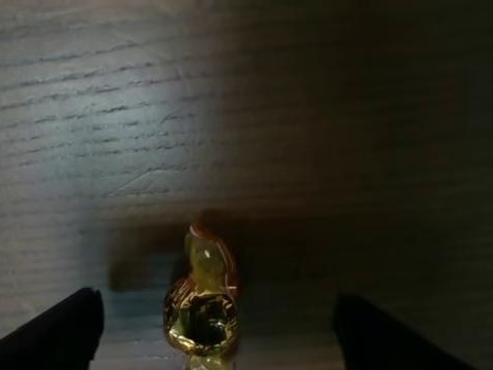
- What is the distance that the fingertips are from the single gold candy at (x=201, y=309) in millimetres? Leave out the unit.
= 12
